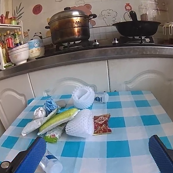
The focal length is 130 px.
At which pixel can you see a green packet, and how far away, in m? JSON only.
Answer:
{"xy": [52, 135], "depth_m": 0.326}

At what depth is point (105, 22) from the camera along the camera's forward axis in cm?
96.6

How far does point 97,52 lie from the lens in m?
0.530

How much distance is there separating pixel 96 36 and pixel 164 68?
0.660 metres

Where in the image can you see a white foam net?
(80,124)

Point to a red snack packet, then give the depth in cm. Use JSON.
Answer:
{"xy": [101, 125], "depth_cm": 34.6}

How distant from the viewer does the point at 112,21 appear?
0.956m

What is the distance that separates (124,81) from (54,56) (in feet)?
1.135

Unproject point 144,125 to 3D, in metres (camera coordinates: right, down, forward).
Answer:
(0.172, 0.115, 0.334)

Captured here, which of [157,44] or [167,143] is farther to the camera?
[157,44]

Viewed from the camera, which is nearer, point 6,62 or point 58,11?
point 6,62

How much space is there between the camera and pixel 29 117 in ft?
1.551

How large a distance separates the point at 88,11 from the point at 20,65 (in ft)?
2.382

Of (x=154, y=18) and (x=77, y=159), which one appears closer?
(x=77, y=159)

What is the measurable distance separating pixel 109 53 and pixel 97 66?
0.282 feet

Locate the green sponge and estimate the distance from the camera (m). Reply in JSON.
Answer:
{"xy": [58, 120], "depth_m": 0.327}

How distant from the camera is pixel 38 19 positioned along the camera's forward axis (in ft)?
3.287

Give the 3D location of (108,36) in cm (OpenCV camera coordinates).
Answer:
(18.0, -43.2, 100.6)

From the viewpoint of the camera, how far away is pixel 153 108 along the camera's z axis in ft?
1.369

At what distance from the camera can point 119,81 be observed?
0.590m

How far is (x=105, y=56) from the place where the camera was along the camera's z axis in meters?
0.531
